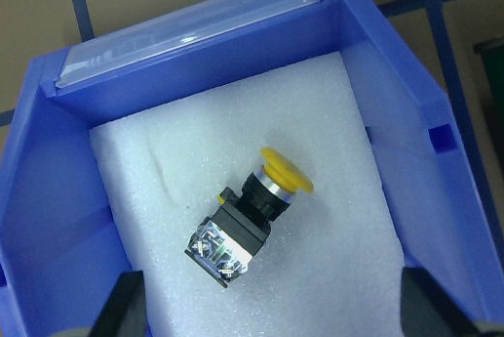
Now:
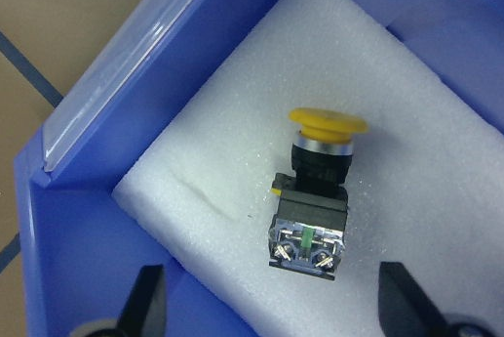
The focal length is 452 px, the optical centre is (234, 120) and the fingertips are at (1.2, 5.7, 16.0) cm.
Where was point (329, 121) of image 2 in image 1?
[288, 171]
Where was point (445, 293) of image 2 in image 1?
out of view
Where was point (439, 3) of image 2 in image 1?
[407, 136]
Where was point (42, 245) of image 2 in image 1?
[26, 140]
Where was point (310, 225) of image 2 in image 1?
[231, 238]
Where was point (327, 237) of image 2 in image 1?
[238, 254]
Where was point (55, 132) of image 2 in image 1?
[77, 59]
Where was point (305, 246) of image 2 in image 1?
[218, 252]
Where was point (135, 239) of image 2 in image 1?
[88, 175]
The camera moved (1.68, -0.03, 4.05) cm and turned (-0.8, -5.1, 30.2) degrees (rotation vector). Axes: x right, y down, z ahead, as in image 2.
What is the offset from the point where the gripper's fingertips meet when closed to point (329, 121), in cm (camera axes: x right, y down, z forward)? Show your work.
In image 1: (288, 171)
Lens distortion: small
With the camera's turn undone = (288, 171) rotated by (0.8, 5.1, -30.2) degrees = (345, 121)
Shift in x = 345 - 329 = 16 px
Pixels from centre = 345 - 234 = 111 px
Depth = (focal length × move right - pixels from centre × move ahead) / shift = (452 × 1.68 - 111 × 4.05) / 16 = (759.36 - 449.55) / 16 = 309.81 / 16 = 19.4 cm
Right of the camera = (x - centre x) × depth / focal length = (329 - 234) × 19.4 / 452 = 4.1 cm
Down from the camera = (y - centre y) × depth / focal length = (121 - 120) × 19.4 / 452 = 0.0 cm
Offset = (right, down, depth) - fingertips = (4.1, 0.0, 19.4) - (1.2, 5.7, 16.0) = (2.9, -5.7, 3.4) cm
Between the fingers? no
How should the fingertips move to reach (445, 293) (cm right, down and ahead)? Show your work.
In image 1: out of view, so can't triangulate
Depth ≈ 23.1 cm
Right of the camera = (x - centre x) × depth / focal length = (445 - 234) × 23.1 / 452 = 10.8 cm
Down from the camera = (y - centre y) × depth / focal length = (293 - 120) × 23.1 / 452 = 8.8 cm
Offset = (right, down, depth) - fingertips = (10.8, 8.8, 23.1) - (1.2, 5.7, 16.0) = (9.6, 3.1, 7.1) cm
Between the fingers? no
